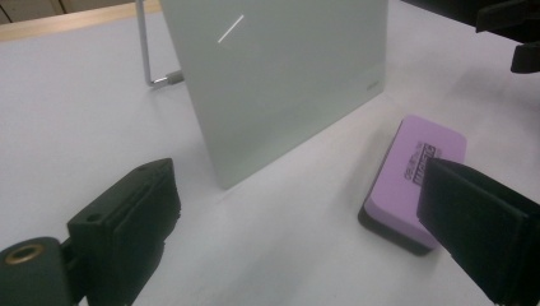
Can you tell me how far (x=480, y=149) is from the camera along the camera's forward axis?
0.844 ft

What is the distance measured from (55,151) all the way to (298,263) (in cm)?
19.4

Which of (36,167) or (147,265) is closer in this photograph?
(147,265)

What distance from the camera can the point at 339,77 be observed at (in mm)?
245

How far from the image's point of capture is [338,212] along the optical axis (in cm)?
19.7

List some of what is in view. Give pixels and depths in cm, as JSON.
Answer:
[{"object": "eraser", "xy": [413, 171], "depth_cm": 19.2}, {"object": "board", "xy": [280, 77], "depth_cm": 19.9}]

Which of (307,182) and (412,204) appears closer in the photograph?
(412,204)

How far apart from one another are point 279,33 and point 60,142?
0.604 feet

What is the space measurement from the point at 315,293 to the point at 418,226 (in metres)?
0.072

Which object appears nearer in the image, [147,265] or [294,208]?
[147,265]

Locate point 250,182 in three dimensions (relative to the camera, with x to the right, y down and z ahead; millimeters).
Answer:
(-15, 22, 206)

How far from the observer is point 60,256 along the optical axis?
5.4 centimetres

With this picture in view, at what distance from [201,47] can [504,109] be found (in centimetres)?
33.9

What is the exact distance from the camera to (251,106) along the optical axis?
19.0cm

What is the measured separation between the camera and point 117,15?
389 mm

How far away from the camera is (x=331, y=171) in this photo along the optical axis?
0.222m

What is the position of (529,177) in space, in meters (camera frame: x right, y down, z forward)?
(0.226, 0.021, 0.239)

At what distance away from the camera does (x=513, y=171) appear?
0.243 m
